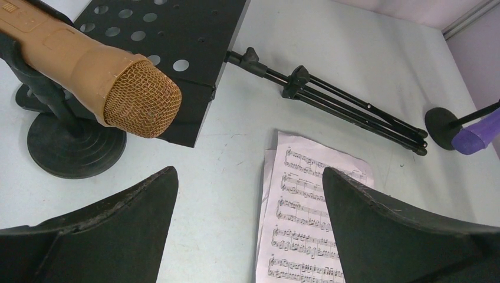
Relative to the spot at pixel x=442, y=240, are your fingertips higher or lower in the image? higher
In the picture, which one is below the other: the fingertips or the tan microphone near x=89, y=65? the fingertips
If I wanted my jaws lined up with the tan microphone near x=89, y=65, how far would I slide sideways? 89 mm left
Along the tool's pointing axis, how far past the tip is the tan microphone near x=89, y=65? 41 mm
